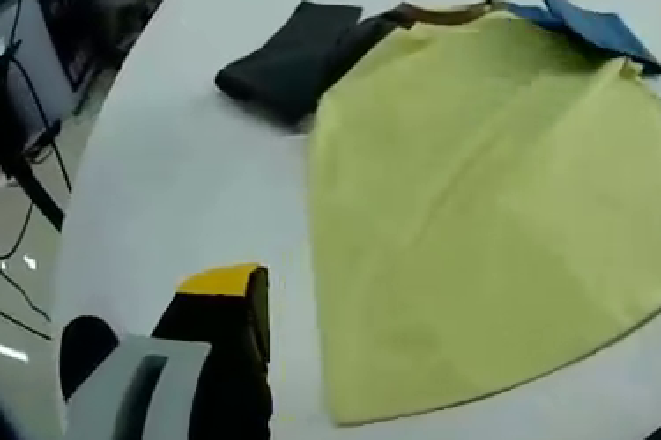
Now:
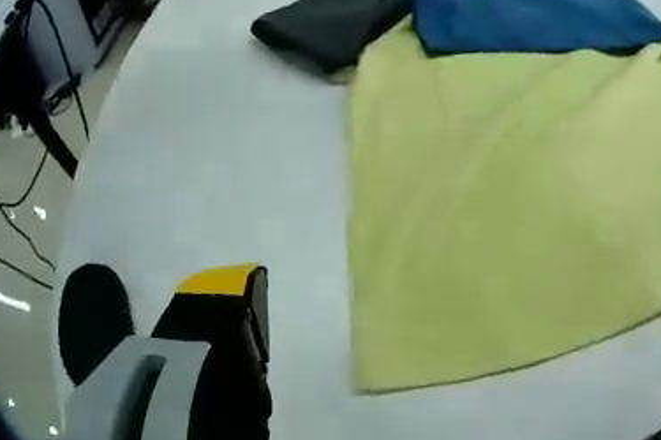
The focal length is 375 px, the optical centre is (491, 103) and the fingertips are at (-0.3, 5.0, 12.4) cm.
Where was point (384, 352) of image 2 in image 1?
[355, 386]
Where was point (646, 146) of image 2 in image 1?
[605, 169]
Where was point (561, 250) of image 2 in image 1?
[523, 278]
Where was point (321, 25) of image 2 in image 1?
[281, 73]
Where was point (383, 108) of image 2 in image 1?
[342, 152]
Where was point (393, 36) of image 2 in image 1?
[350, 79]
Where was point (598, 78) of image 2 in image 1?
[557, 103]
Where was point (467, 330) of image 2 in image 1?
[435, 360]
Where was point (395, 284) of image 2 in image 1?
[362, 320]
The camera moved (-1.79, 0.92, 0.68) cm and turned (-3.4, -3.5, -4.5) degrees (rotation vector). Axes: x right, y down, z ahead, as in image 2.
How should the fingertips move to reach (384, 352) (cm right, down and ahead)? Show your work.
Match in image 1: (355, 386)
Lens distortion: too large to triangulate
Estimated depth ~ 14.8 cm
Right of the camera ~ -5.2 cm
Down from the camera ~ 12.2 cm
From the fingertips = (right, down, depth) - fingertips = (-5.2, 12.2, 14.8) - (-0.3, 5.0, 12.4) = (-4.9, 7.2, 2.4) cm
Between the fingers? no
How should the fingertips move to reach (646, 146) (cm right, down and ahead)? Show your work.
Match in image 1: (605, 169)
Lens distortion: too large to triangulate
Estimated depth ~ 27.9 cm
Right of the camera ~ 12.3 cm
Down from the camera ~ 3.5 cm
From the fingertips = (right, down, depth) - fingertips = (12.3, 3.5, 27.9) - (-0.3, 5.0, 12.4) = (12.6, -1.5, 15.5) cm
Between the fingers? no
